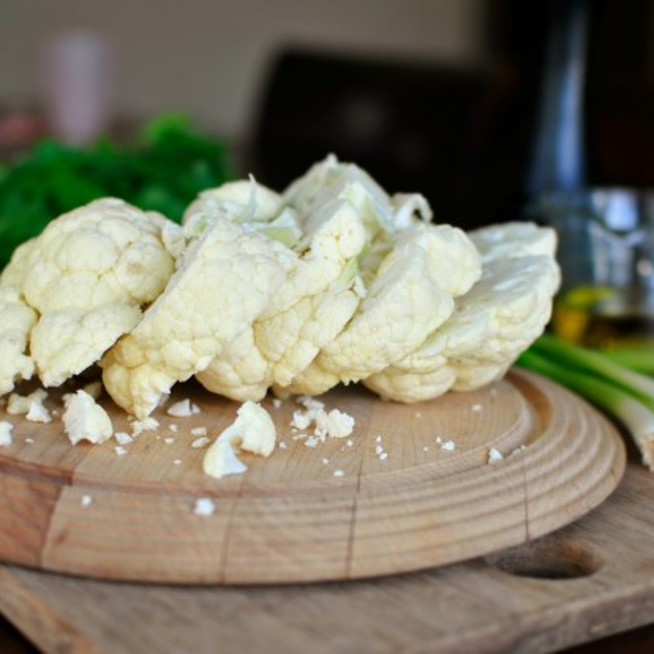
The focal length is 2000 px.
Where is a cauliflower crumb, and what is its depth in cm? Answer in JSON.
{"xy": [240, 438], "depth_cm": 70.8}
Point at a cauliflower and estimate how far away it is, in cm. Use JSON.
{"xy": [263, 302], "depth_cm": 71.5}
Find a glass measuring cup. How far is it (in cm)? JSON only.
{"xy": [638, 264], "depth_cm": 94.0}
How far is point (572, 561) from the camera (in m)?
0.695
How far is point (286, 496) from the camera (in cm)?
68.1
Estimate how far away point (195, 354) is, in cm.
71.5
